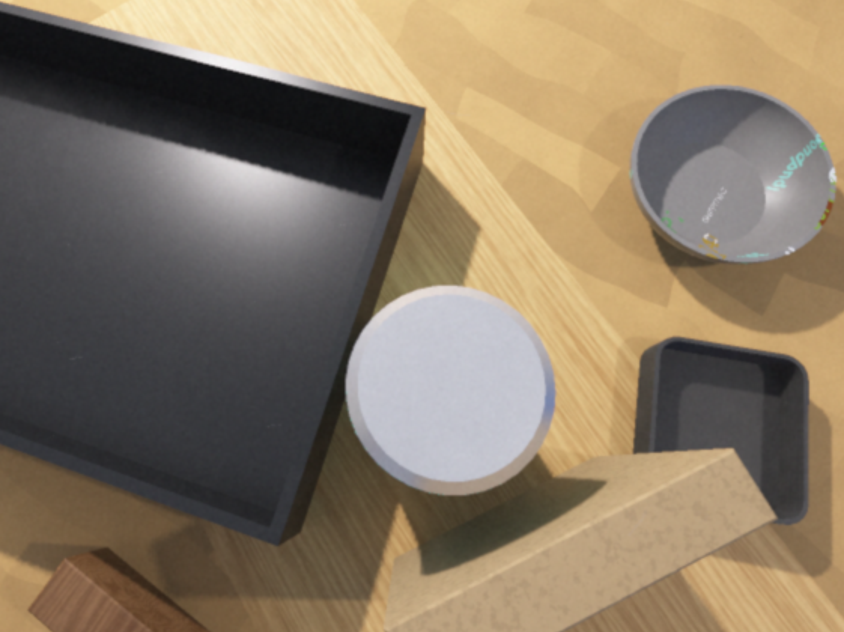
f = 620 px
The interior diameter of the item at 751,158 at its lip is 9.0 cm.
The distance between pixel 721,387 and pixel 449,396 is 18.5 cm.
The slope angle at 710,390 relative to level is 0 deg.
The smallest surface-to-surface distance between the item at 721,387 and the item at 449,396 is 6.3 cm.
